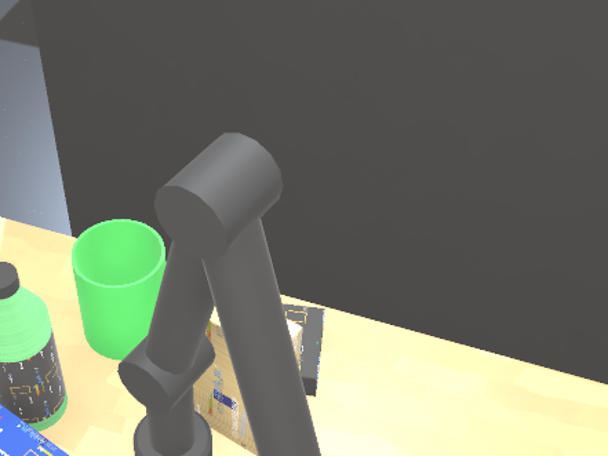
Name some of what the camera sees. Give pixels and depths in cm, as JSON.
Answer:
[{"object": "bottle", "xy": [18, 347], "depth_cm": 72.2}, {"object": "mug", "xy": [117, 263], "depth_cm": 89.7}]

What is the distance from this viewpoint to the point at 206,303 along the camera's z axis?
600 millimetres

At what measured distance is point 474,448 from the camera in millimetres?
836

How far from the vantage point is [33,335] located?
72.7cm

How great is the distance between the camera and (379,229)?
131.5cm

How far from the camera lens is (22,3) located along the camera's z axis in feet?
8.132

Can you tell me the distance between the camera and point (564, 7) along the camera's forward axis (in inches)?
39.90

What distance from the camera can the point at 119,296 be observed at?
80.6 cm
